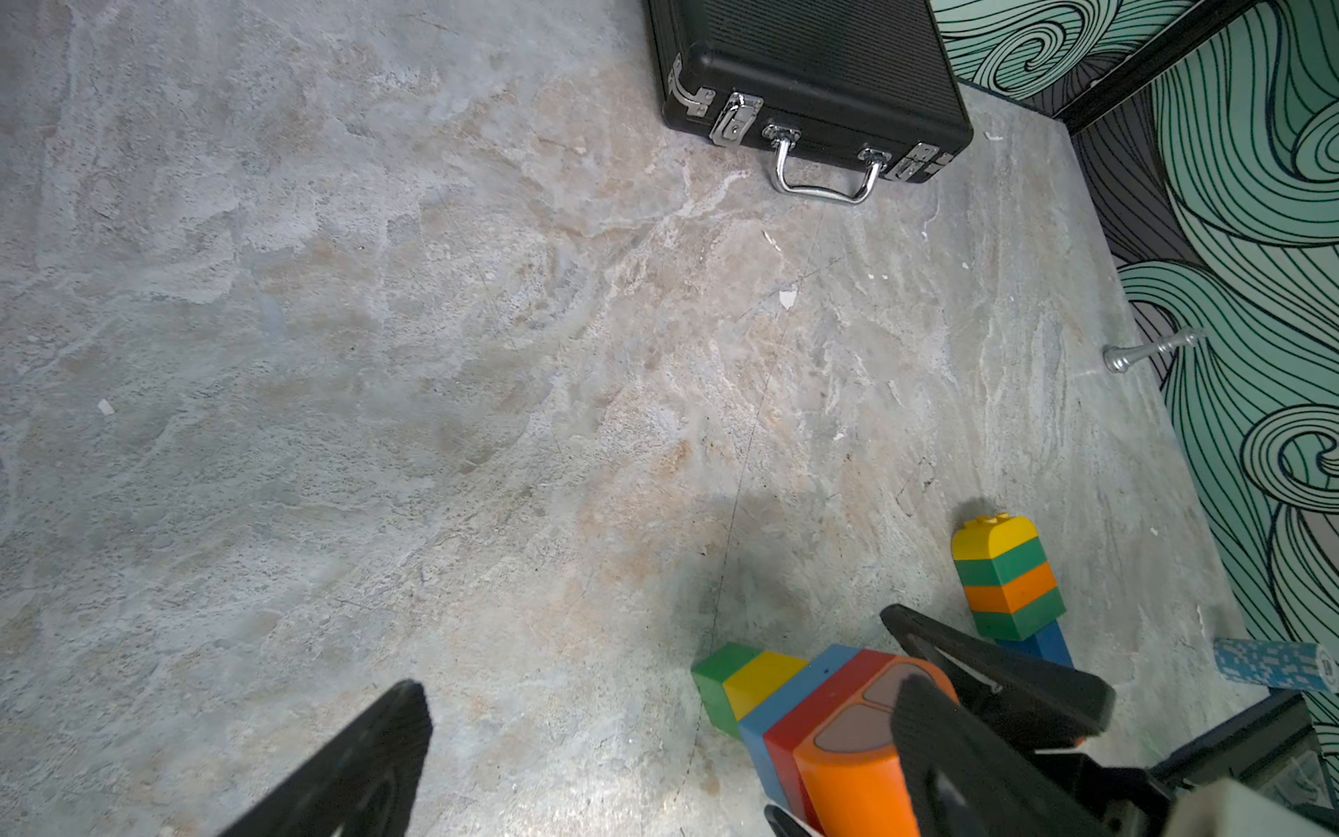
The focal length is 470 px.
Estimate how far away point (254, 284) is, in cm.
24.4
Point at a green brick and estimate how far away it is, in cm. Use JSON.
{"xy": [736, 655], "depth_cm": 26.9}
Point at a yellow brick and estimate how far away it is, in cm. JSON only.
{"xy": [987, 536], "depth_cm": 36.0}
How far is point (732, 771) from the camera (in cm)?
27.4
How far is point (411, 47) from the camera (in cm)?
31.3
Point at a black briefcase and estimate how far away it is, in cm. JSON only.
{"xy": [820, 79], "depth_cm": 36.7}
